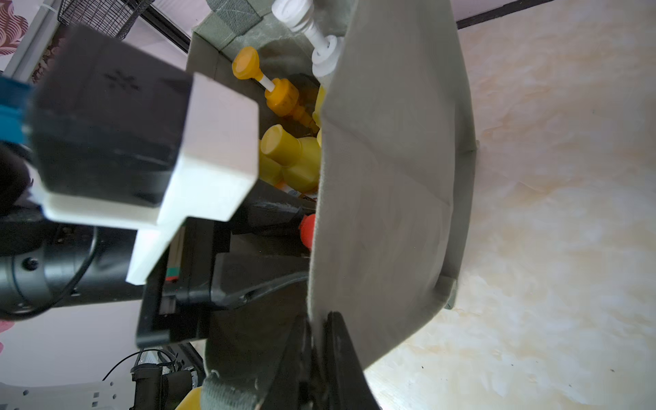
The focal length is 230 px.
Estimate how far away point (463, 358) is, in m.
0.26
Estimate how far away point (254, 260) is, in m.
0.13
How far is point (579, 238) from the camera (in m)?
0.24
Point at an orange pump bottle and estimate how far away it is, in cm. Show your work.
Position in the image: (280, 96)
Edges: (267, 103), (288, 80)
Span in pixels = √((288 − 267)² + (103 − 80)²) = 31 px
Real span ≈ 3.3 cm
Distance from the camera = focal length × real span / span in pixels = 230 × 3.3 / 31 = 24.5 cm
